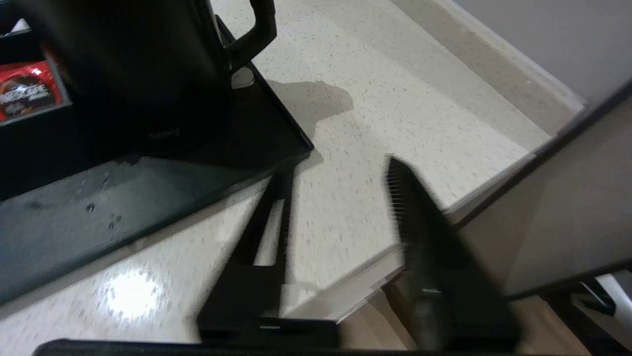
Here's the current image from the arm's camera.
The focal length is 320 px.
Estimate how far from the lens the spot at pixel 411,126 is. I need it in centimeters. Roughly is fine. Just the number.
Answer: 36
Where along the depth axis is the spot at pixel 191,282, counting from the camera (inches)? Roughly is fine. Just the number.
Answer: 10
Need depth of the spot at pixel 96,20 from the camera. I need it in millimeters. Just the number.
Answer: 200
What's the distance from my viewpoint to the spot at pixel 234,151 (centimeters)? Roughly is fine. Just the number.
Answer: 32
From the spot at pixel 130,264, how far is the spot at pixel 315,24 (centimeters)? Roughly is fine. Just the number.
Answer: 36
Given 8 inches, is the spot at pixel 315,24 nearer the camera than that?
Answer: no
